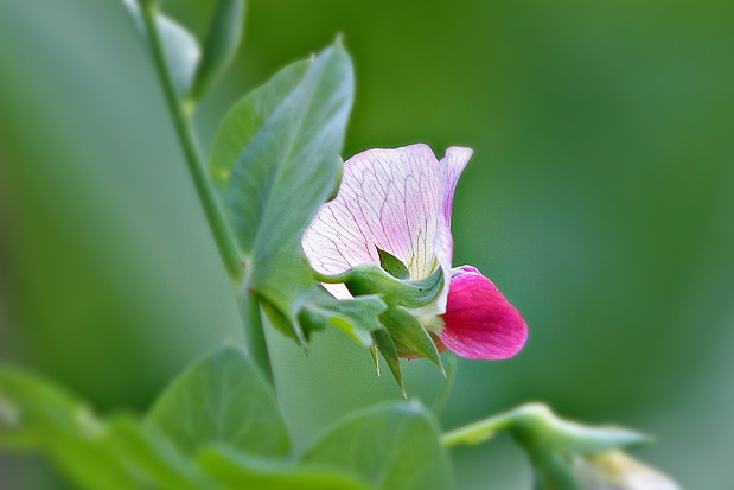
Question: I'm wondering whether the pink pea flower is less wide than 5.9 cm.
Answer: Yes.

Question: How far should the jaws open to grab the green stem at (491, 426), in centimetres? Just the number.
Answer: 0.3

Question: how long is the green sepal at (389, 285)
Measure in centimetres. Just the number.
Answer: 1.7

